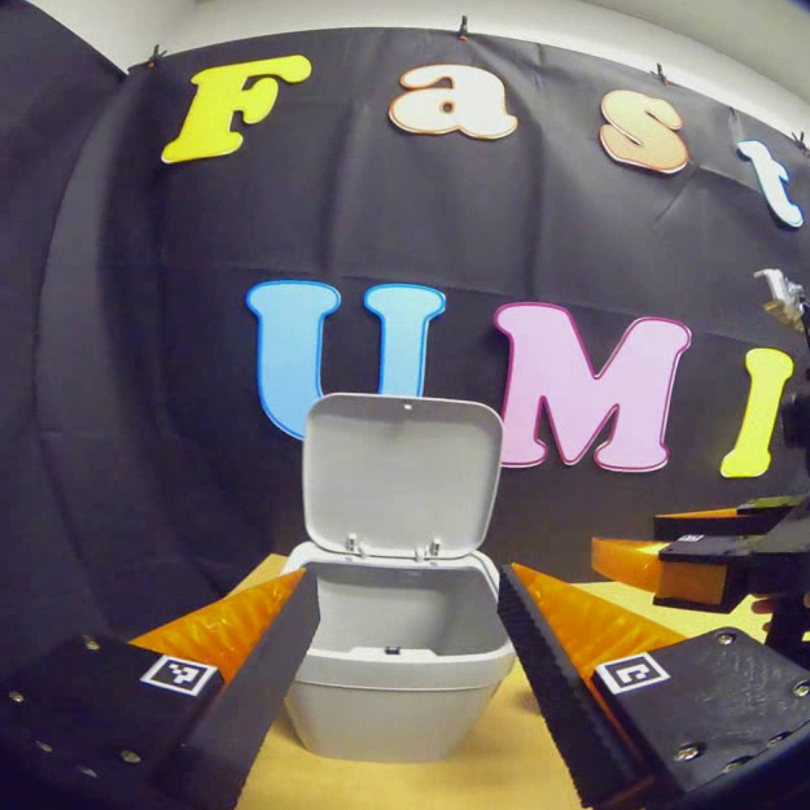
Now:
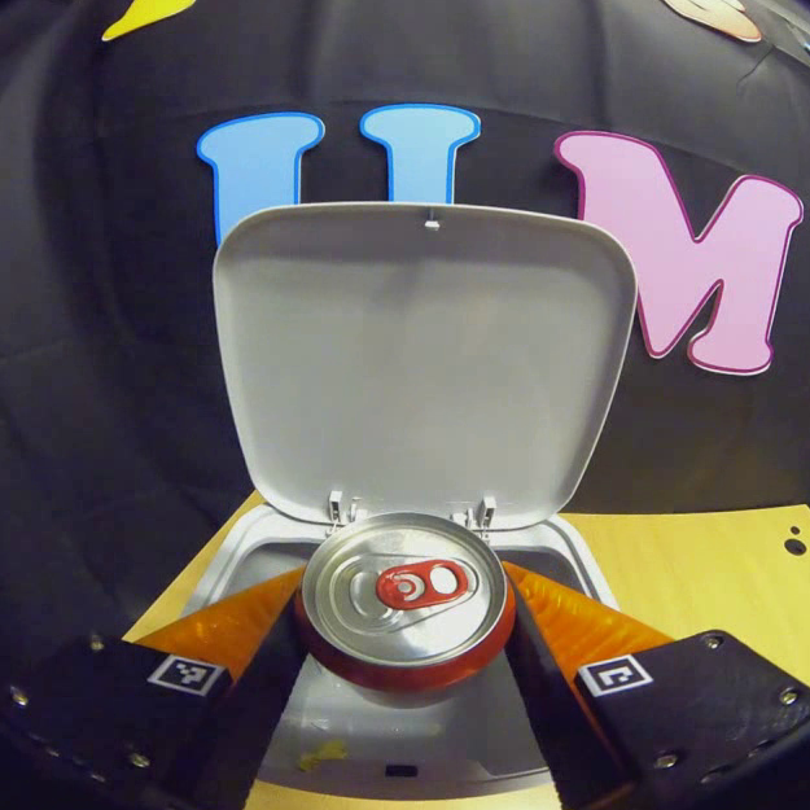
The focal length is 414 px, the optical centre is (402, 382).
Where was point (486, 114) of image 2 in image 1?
[449, 292]
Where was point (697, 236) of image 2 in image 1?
[597, 374]
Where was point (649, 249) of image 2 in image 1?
[559, 388]
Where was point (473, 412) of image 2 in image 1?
[426, 493]
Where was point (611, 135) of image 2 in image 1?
[534, 304]
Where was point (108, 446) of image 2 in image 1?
[138, 516]
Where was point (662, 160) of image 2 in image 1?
[572, 318]
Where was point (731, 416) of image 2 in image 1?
[639, 501]
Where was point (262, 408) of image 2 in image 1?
[320, 488]
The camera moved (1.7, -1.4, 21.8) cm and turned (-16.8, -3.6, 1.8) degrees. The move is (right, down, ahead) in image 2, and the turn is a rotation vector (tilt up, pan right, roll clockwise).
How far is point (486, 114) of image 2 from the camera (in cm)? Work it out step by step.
Same point in image 1: (449, 292)
Lens distortion: too large to triangulate
Estimated depth ≈ 36.7 cm
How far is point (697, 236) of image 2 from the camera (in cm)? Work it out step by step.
Same point in image 1: (597, 374)
Lens distortion: too large to triangulate
Estimated depth ≈ 37.0 cm
